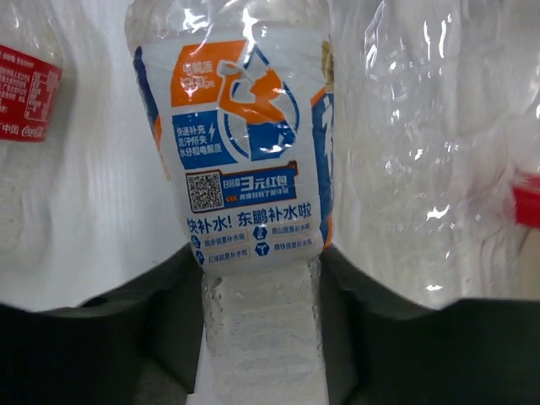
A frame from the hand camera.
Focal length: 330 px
Distance from point <513, 116> to point <342, 204>? Measure in cm.
10.4 cm.
Is point <99, 375> nearer to the camera than point <513, 116>, or the other way round?
Point <99, 375>.
How far away from the viewer does point <235, 323> sit? Measure in cm.
12.4 cm.
